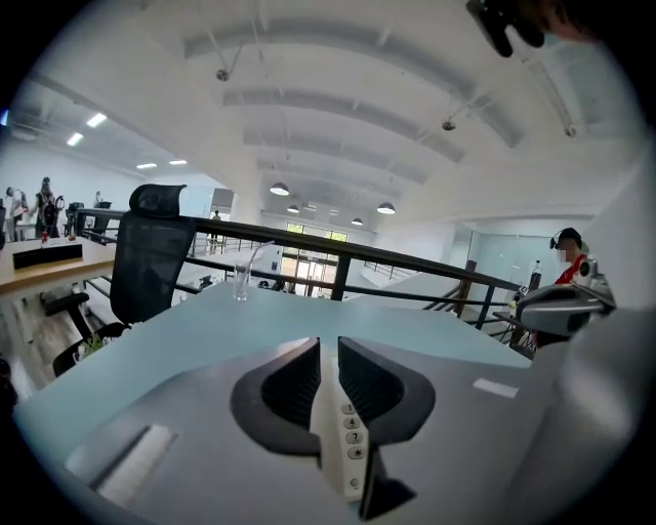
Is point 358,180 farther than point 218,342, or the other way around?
point 358,180

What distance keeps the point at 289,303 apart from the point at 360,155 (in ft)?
13.956

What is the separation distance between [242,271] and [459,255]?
5.248m

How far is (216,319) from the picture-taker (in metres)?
0.354

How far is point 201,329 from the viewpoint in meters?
0.296

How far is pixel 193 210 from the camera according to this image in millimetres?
3783

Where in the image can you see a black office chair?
[150, 252]

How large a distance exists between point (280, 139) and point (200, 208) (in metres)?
3.141

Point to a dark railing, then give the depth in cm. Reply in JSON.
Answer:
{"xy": [410, 268], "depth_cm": 81.0}

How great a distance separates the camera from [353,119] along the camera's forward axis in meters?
2.440

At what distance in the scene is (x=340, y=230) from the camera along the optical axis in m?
6.545

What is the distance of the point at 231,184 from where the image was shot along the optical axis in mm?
3652

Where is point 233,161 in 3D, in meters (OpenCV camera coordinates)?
(-2.463, -2.640, 3.346)

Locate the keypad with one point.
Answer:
[353, 436]

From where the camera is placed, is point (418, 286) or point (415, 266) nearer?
point (415, 266)

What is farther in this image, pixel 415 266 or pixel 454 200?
pixel 454 200

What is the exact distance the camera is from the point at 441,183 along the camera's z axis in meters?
3.348

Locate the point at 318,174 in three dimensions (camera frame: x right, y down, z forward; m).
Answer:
(-0.228, -2.718, 4.539)

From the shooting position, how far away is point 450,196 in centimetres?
300.4

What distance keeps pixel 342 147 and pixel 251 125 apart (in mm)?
2359
